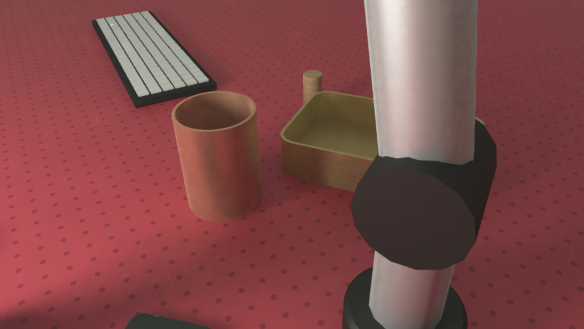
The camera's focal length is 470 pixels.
[request] Checking: how far is the keyboard at (150, 59) from my camera right now in inches? Answer in JSON.
[reply] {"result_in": 32.0}
[request] How far away does the mug at (219, 155) sit from the point where this was shot in inches? Answer in JSON.
[reply] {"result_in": 17.4}
[request] For this image, is the spot at (461, 175) less than 7 in away from the camera? Answer in JSON.
[reply] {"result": false}
[request] Pick the nearer of the spot at (388, 250) and the spot at (416, 27). Answer in JSON.
[reply] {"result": "spot at (416, 27)"}
[request] Let me know the depth of the spot at (18, 323). [inches] Answer in JSON.
[reply] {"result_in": 15.5}
[request] Depth reading at the spot at (414, 312) in inches? Answer in JSON.
[reply] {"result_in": 12.6}
[request] What distance separates the spot at (510, 173) from the camera in inches? Answer in JSON.
[reply] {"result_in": 21.7}
[request] What's the as-the-crow-flies distance from the keyboard at (150, 59) to the mug at (219, 155) in inches? Answer in JSON.
[reply] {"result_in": 17.6}
